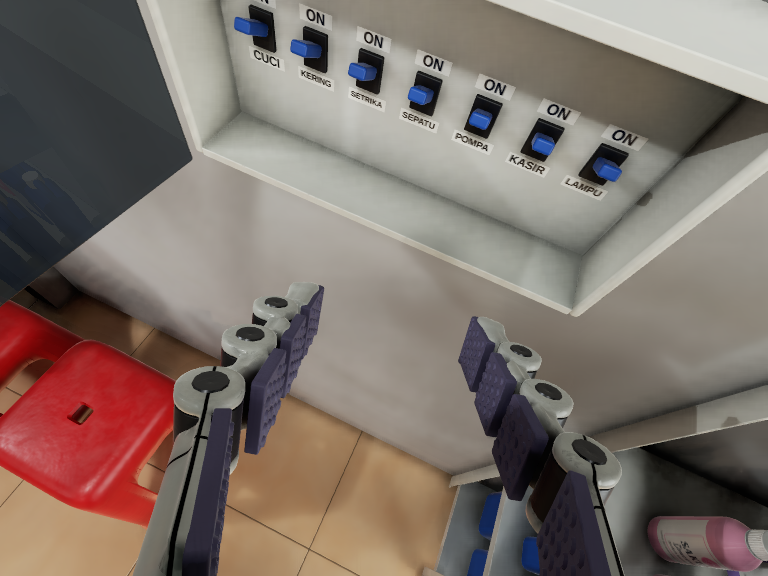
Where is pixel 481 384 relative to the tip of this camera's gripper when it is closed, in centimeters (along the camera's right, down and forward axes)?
(3.1, 1.3, -1.3)

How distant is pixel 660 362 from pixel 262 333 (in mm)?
469

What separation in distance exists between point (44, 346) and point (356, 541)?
999 mm

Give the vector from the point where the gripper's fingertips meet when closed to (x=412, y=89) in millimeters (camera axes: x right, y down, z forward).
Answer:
(14, -145, 92)

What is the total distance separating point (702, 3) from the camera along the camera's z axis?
0.175 meters

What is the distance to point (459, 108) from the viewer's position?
0.860 feet

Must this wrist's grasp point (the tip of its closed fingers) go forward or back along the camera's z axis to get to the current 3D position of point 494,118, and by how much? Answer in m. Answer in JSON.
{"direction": "forward", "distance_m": 0.106}

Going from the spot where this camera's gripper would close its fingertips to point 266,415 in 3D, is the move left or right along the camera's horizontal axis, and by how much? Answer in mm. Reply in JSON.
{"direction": "left", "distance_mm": 33}

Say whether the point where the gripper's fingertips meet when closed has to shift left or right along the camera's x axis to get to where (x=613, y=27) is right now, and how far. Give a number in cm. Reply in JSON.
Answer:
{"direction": "right", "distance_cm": 8.7}

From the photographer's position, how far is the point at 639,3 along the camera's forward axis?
6.48 inches

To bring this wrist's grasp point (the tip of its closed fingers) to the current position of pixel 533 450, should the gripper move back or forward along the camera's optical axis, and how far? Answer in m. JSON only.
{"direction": "back", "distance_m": 0.052}

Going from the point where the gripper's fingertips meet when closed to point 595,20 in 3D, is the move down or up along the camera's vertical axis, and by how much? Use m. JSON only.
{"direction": "up", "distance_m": 0.128}

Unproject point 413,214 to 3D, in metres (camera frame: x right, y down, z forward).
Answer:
(0.024, -0.060, 0.316)

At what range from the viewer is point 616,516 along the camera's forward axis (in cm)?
53.0

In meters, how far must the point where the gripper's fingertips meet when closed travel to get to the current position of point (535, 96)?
0.187

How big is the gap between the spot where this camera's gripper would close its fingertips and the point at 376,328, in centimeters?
50.6

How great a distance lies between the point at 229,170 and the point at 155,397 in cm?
63.0

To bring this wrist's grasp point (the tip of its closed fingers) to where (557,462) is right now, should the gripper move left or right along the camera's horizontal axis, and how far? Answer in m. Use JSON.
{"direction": "right", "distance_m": 0.037}

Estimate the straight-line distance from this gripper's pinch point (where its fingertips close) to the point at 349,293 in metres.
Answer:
0.450

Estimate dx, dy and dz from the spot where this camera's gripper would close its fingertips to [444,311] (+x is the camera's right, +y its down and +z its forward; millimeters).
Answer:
(79, 11, 376)
